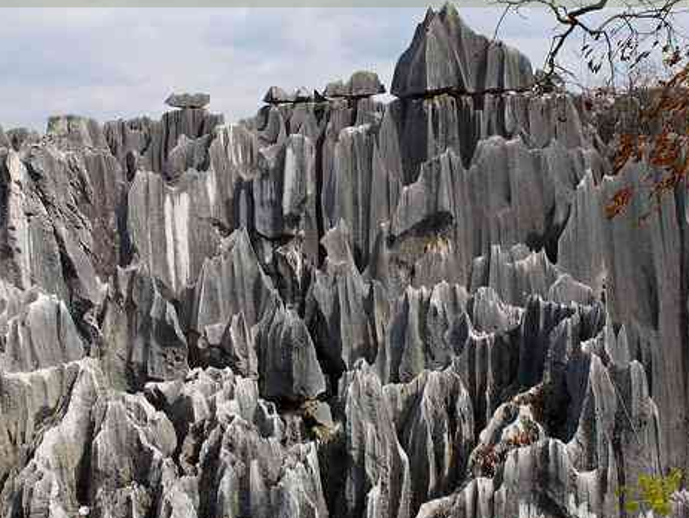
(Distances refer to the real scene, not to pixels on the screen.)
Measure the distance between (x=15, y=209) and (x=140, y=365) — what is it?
3.90 meters

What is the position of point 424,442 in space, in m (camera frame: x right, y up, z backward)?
(0.85, -1.95, -8.80)

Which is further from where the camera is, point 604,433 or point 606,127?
point 606,127

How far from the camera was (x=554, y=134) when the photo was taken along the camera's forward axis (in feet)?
46.8

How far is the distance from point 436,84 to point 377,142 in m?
1.43

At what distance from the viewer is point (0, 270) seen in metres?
13.4

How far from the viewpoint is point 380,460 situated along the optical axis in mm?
8688

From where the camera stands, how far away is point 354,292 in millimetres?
11906

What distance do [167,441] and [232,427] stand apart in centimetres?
100

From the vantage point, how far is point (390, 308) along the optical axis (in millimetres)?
11989

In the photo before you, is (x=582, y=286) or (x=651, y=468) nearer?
(x=651, y=468)

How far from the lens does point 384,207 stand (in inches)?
534

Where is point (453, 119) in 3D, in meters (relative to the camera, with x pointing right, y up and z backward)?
(1.86, 2.38, -14.35)

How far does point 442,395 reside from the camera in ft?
30.2

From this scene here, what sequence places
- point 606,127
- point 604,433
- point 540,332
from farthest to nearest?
point 606,127
point 540,332
point 604,433

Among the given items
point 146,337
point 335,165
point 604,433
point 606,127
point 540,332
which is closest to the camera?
point 604,433

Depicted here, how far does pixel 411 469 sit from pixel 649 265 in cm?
490

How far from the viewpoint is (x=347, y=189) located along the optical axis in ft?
45.0

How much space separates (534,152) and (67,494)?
8421 millimetres

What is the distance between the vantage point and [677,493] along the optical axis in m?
8.67

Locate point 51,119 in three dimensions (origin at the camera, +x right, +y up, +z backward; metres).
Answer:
(-8.55, 4.05, -24.54)

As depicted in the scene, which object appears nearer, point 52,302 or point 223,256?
point 52,302

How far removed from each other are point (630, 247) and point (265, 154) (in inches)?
262
